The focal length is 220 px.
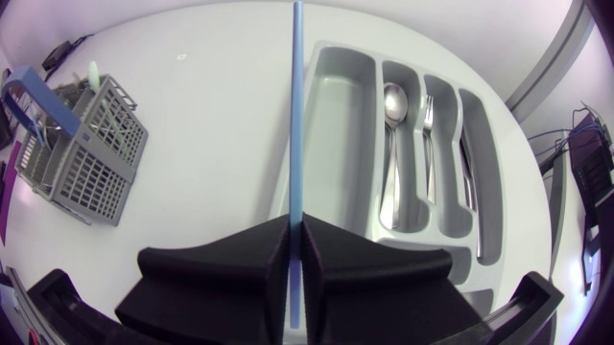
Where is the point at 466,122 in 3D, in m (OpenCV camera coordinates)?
(0.283, -0.066, 0.282)

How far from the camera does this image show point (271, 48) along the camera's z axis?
34.9 cm

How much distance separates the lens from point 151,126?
0.27 metres

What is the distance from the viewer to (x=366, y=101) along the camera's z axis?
0.27m

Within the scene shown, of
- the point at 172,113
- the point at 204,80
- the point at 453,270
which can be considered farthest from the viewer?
the point at 204,80

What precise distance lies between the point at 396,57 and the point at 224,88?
323 mm

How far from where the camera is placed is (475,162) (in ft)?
0.82

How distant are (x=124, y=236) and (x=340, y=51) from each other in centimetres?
37.4

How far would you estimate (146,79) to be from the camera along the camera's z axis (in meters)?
0.32

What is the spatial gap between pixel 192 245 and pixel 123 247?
10.5 centimetres

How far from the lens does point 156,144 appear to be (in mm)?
255

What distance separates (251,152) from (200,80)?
169 millimetres

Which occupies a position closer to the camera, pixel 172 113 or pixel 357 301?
pixel 357 301

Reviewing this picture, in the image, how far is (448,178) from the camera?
23.5cm

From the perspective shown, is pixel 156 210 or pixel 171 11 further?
pixel 171 11

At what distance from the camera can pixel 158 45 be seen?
368 mm

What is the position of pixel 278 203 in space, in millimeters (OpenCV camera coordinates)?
(-16, 35, 180)

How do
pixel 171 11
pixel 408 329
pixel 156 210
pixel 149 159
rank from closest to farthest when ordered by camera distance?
pixel 408 329 → pixel 156 210 → pixel 149 159 → pixel 171 11

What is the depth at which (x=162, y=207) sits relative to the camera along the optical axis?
0.715ft

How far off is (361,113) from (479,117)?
0.670 ft

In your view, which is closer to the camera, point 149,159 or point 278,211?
point 278,211

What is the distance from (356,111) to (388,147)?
0.214ft

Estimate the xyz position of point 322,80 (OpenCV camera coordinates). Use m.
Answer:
(0.036, -0.118, 0.304)
